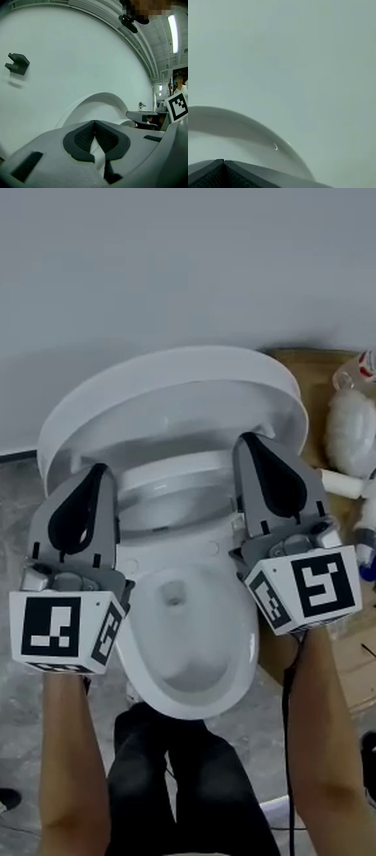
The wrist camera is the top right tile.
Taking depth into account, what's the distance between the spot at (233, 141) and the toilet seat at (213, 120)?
Approx. 4.1 centimeters.
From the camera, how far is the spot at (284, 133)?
Approx. 35.6 centimeters.
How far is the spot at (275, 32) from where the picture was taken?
Approx. 44.6 centimeters.
